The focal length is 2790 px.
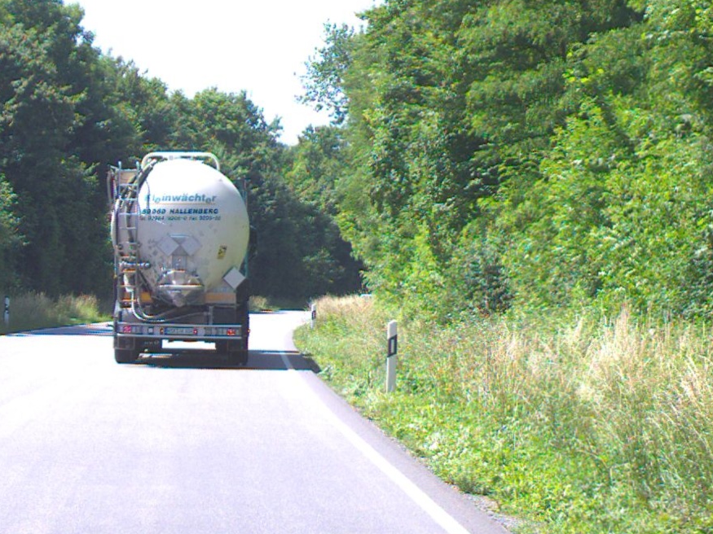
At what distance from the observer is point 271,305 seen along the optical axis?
5170 centimetres

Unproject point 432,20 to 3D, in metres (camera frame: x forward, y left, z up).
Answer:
(65.29, -1.76, 5.70)

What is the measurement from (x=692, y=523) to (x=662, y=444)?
6.69 feet

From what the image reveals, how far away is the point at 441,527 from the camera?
57.3ft

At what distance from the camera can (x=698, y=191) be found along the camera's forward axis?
36.3m

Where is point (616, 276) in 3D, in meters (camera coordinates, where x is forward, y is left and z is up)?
(43.62, -4.04, -0.15)

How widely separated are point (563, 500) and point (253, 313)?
102 ft

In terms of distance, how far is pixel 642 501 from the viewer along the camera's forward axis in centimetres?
1838

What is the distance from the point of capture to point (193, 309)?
49.7 meters

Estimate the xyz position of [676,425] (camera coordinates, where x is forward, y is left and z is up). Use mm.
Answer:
(17148, -1957, -961)

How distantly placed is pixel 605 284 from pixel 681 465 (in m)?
25.3

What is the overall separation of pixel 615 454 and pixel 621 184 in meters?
21.7

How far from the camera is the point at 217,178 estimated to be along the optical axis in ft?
163

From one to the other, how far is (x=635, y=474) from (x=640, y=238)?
18500 millimetres

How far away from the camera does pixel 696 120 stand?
129 ft

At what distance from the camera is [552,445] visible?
924 inches

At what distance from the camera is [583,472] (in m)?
21.1

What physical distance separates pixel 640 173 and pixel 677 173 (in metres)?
0.59
